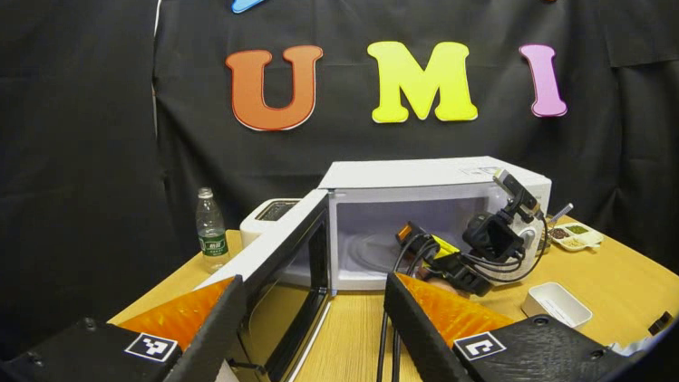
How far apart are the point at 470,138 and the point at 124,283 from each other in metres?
1.192

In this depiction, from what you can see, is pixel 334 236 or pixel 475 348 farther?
pixel 334 236

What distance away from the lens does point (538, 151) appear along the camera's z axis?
2.597ft

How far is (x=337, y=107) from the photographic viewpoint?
2.673 feet

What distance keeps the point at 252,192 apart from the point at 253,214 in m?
0.309

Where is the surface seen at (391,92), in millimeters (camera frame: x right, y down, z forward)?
(159, -329, 809)

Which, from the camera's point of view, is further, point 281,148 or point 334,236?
point 281,148

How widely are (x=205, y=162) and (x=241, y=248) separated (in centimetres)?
34.0

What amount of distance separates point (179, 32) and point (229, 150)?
50.9 centimetres

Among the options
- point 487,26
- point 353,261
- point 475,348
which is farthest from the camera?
point 487,26

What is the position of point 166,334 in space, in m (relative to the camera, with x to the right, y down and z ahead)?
(-0.062, 0.065, 0.082)

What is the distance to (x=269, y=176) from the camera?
84.2cm

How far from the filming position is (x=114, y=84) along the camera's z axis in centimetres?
59.0

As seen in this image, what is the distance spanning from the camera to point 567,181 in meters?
0.807

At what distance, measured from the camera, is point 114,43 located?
545 millimetres

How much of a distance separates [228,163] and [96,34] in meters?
0.626

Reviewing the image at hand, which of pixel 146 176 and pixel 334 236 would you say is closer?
pixel 334 236

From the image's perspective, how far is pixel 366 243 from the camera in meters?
0.657

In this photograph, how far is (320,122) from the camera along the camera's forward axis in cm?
82.2

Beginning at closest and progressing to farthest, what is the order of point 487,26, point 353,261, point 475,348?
1. point 475,348
2. point 353,261
3. point 487,26

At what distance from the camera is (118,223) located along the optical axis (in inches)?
26.11

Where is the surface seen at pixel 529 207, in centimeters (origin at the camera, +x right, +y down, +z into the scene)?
(25.3, 3.5, 32.7)

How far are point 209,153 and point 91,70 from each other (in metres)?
0.478
